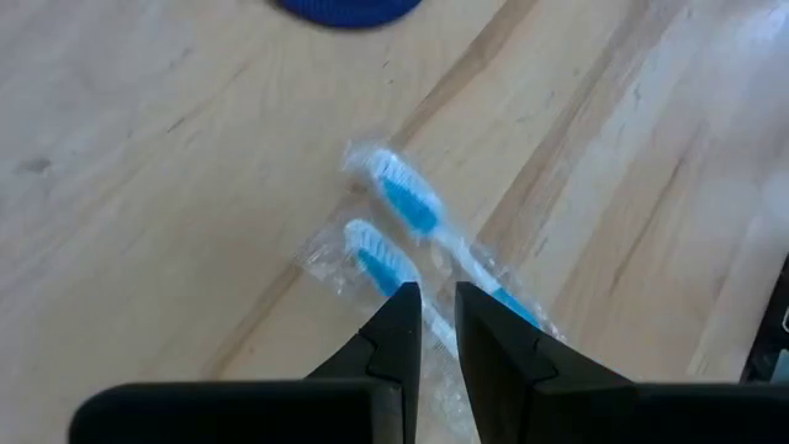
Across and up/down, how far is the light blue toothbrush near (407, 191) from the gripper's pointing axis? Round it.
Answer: 1 cm to the left and 2 cm up
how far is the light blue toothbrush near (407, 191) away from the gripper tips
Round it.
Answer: About 4 cm
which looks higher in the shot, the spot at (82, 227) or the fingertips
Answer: The spot at (82, 227)
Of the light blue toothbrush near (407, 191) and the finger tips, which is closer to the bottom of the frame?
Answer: The finger tips
